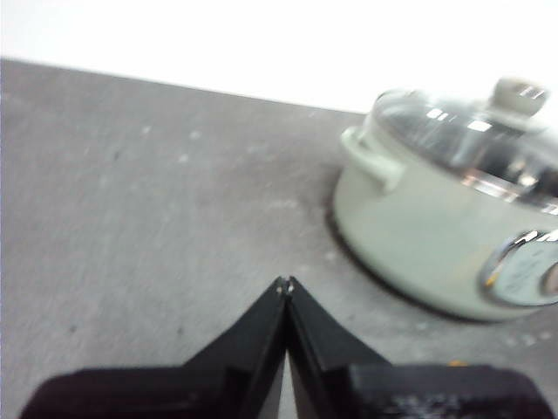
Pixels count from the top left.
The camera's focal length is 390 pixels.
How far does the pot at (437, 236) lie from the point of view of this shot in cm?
32.1 centimetres

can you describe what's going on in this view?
a pale green pot-like cooker with a see-through lid sits on a dark grey, speckled surface on the right side. the black gripper fingers show at the bottom, and there's a bright white background behind the surface. most of the surface on the left is empty.

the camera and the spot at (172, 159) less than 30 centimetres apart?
no

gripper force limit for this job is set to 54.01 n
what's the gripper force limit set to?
the gripper force limit is 54.01 n.

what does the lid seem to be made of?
clear glass, by the look of it

